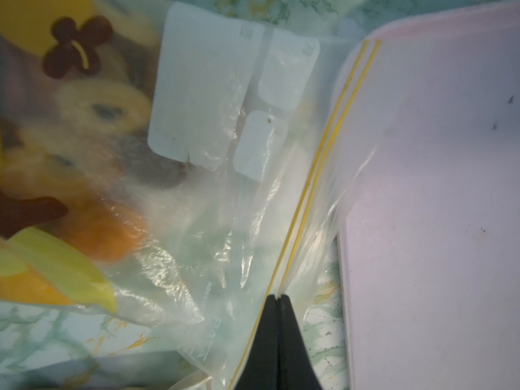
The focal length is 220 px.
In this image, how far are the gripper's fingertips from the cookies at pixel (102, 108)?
115 mm
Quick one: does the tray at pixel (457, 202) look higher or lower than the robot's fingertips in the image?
higher
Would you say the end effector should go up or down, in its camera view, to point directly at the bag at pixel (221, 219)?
up
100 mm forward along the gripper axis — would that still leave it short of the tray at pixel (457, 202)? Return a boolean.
false
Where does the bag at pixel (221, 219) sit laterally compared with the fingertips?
left 30 mm
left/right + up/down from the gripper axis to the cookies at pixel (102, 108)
left 79 mm, up 71 mm
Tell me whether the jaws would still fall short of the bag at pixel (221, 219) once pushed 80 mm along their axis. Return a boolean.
false
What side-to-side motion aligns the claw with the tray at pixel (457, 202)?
right 119 mm
